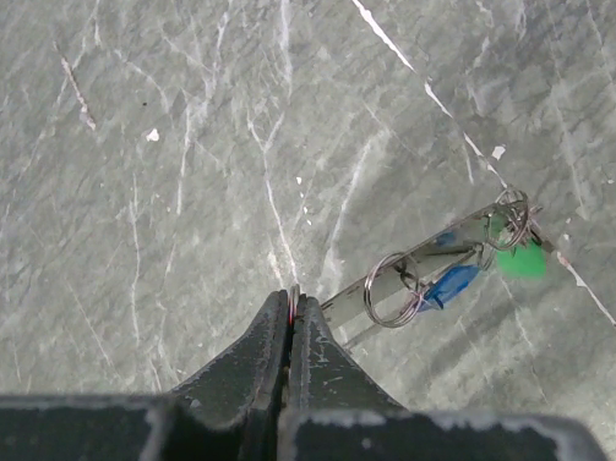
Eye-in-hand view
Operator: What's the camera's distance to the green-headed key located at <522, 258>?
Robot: 287 mm, roughly.
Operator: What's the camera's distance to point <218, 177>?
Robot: 385 mm, roughly.
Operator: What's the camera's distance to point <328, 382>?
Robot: 84 mm, roughly.
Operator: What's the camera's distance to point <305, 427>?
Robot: 34 mm, roughly.
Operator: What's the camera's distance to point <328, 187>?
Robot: 346 mm, roughly.
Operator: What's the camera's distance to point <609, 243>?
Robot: 271 mm, roughly.
